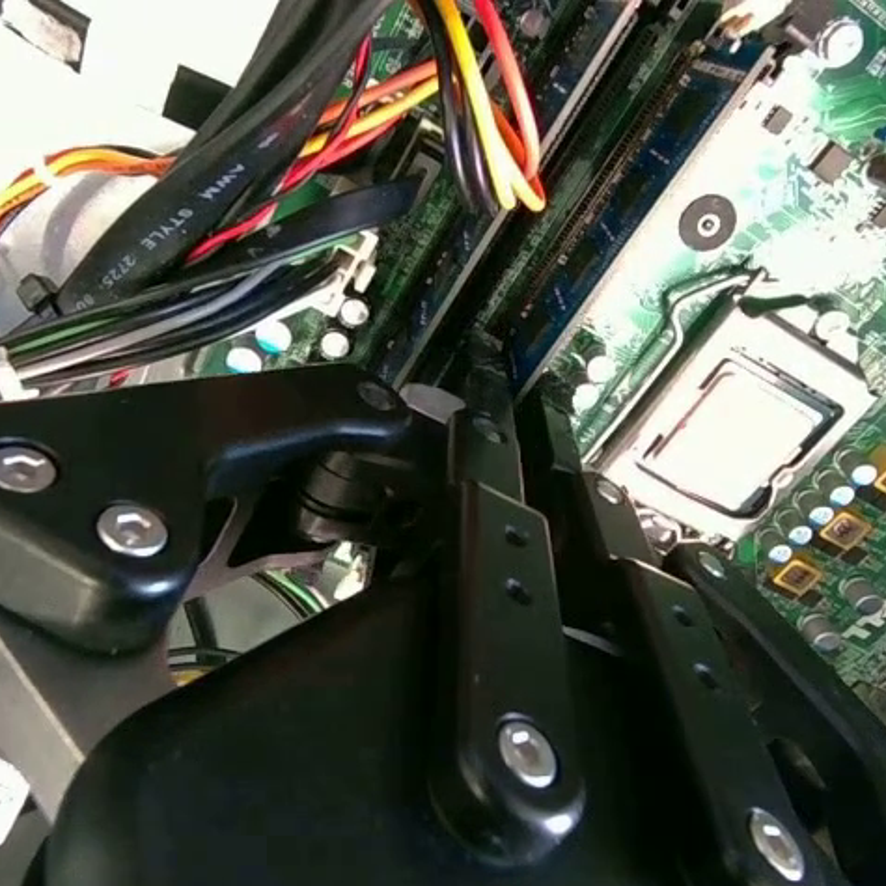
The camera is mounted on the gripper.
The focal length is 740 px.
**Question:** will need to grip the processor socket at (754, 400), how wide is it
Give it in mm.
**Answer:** Best guess: 54 mm.

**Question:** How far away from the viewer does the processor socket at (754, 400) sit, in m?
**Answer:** About 0.172 m from the camera.

